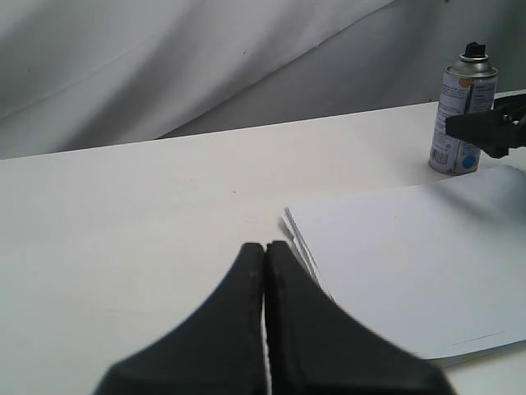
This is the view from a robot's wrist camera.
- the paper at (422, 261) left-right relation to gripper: right
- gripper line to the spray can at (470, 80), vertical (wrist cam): up by 13 mm
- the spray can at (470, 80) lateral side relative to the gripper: right
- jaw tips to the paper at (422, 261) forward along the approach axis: 239 mm
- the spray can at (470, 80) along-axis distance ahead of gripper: 381 mm
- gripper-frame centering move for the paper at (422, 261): right by 153 mm, down by 140 mm
